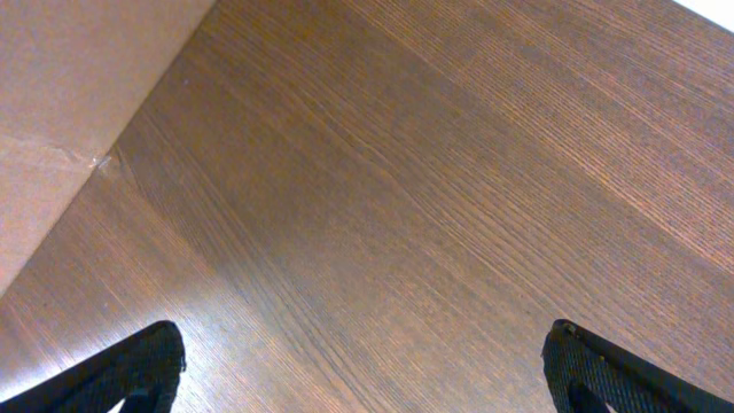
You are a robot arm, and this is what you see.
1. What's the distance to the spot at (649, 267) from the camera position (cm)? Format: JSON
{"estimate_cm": 28.1}
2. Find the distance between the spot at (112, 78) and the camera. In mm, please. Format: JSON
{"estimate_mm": 363}
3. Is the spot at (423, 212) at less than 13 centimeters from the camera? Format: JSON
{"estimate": false}
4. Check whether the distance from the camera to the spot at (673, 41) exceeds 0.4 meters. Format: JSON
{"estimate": false}
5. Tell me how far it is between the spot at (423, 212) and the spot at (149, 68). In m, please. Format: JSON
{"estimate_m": 0.321}
